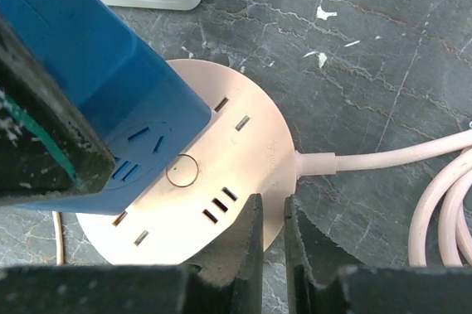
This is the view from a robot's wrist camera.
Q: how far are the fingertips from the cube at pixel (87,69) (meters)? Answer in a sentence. The cube at pixel (87,69) is located 0.086 m from the end effector's fingertips.
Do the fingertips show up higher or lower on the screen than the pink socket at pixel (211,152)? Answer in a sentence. In the camera image, the fingertips appear lower than the pink socket at pixel (211,152).
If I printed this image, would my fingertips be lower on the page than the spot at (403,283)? No.
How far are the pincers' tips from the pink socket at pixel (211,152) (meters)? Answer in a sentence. The pink socket at pixel (211,152) is located 0.035 m from the end effector's fingertips.
